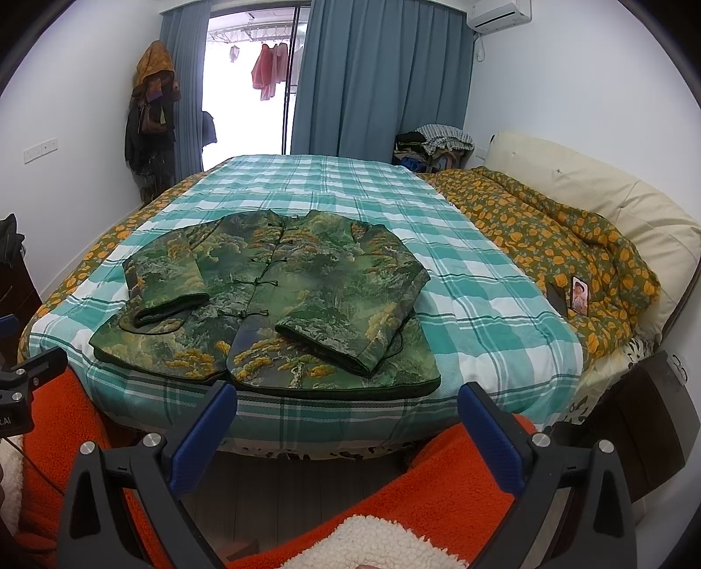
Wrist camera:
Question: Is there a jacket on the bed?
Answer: Yes, a green patterned one.

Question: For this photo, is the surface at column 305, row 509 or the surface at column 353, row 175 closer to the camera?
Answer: surface at column 305, row 509

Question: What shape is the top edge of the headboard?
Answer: The headboard's top edge is gently curved.

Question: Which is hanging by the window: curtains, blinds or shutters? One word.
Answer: Curtains

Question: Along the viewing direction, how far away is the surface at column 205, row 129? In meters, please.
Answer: 2.331

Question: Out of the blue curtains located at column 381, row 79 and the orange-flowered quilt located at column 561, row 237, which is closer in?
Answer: orange-flowered quilt

